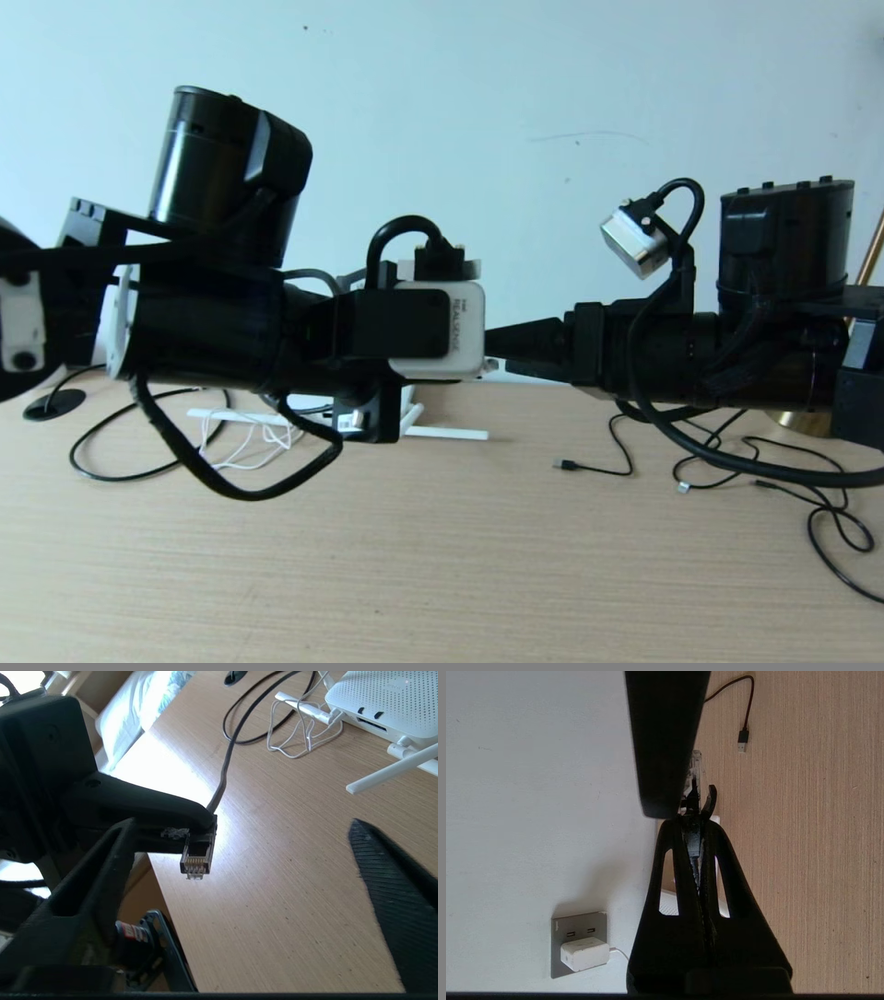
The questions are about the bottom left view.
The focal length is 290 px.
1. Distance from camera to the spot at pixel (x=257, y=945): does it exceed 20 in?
Nope.
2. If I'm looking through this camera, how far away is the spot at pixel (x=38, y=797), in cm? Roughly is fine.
Approximately 16 cm.
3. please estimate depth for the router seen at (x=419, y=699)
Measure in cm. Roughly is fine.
Approximately 34 cm.
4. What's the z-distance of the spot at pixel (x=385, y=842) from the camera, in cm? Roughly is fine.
Approximately 10 cm.
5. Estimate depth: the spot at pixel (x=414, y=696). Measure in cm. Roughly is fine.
Approximately 35 cm.
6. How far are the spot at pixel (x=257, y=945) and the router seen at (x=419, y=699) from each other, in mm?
Approximately 355 mm.
